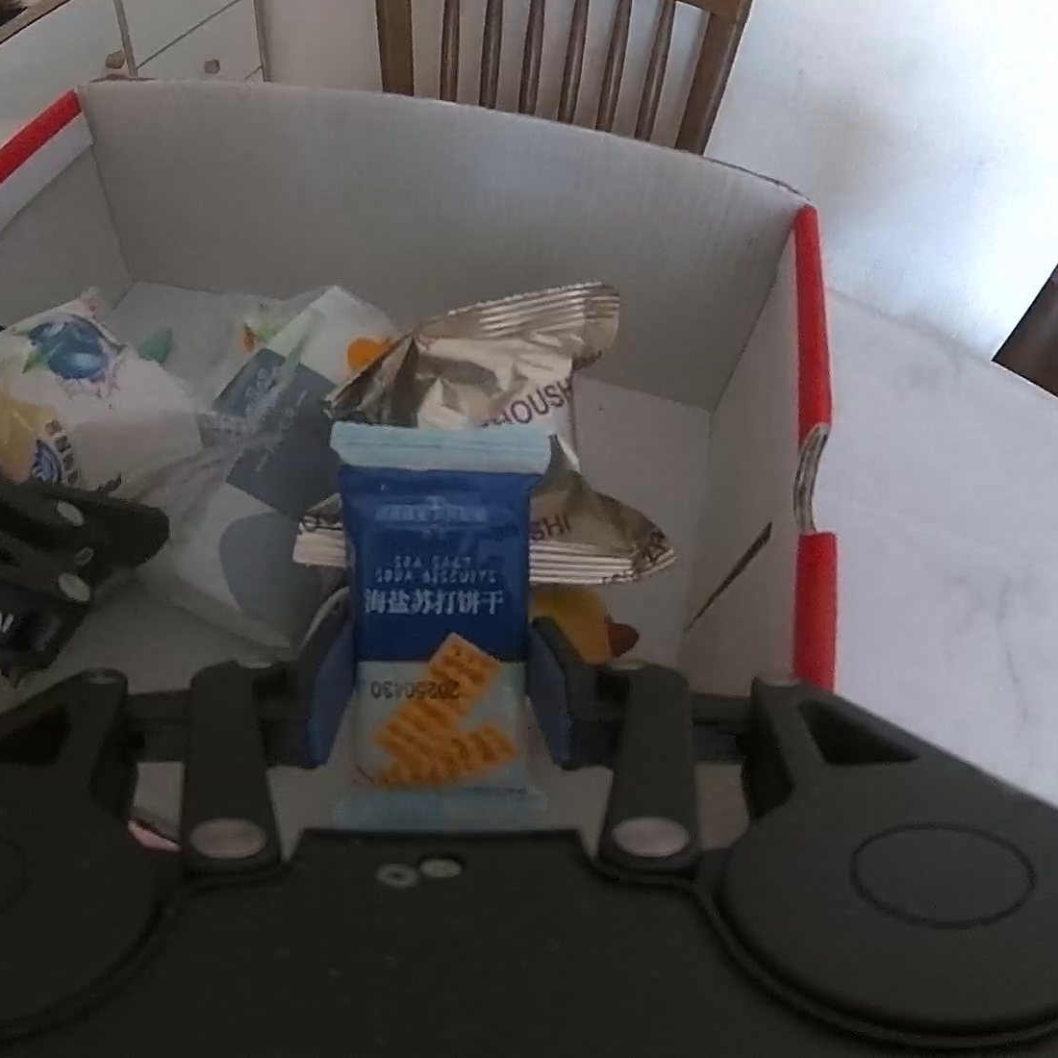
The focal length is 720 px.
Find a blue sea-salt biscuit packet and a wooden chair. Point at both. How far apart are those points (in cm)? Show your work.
Blue sea-salt biscuit packet: at (440, 568), depth ≈ 14.4 cm
Wooden chair: at (573, 48), depth ≈ 81.4 cm
Difference in the image plane ≈ 59.3 cm
Depth difference = 81.4 − 14.4 = 67.0 cm
Straight-line distance = √(difference in the image plane² + depth difference²) = √(59.3² + 67.0²) = 89.5 cm
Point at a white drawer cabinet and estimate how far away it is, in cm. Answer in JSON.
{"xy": [181, 20], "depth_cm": 76.3}
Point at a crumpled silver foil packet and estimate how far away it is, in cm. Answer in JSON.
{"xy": [508, 366], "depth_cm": 18.4}
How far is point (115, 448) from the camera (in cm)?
17.2
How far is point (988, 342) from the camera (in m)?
0.950
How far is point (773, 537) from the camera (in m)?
0.159
